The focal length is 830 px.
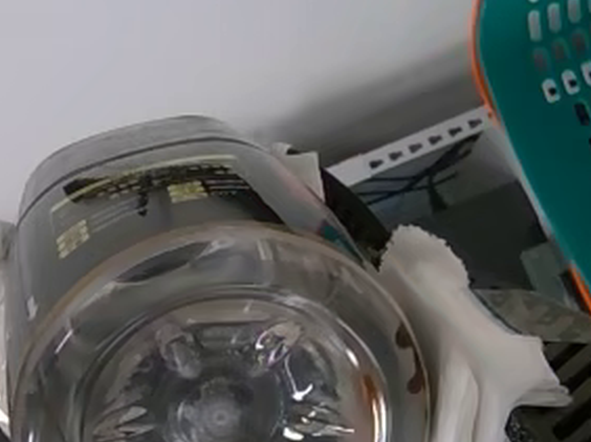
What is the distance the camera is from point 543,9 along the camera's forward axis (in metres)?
0.796

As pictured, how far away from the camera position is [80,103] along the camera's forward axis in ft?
2.940

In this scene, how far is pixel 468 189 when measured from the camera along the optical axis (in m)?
1.266

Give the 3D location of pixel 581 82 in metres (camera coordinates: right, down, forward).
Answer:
(0.253, -0.122, 0.788)

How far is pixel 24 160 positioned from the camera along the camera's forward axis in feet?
3.149

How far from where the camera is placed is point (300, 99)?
113.0 cm

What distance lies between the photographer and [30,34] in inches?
29.22

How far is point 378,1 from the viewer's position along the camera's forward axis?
0.959m

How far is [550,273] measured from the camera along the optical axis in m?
1.173

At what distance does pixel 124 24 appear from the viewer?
2.598 ft
